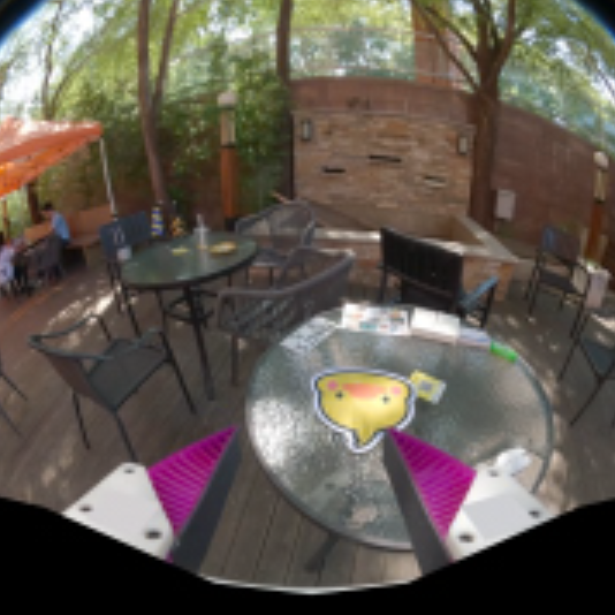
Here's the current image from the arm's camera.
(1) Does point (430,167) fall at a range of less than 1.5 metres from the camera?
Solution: No.
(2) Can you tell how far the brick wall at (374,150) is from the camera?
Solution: Roughly 3.77 metres.
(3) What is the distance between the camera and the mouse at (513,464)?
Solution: 0.43 metres, roughly.
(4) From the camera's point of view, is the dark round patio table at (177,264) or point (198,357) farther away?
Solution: It's point (198,357).
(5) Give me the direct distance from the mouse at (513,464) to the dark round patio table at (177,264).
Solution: approx 1.56 metres
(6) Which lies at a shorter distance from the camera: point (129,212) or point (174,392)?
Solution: The nearer one is point (174,392).
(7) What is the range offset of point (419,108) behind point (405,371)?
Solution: About 2.71 metres further away.
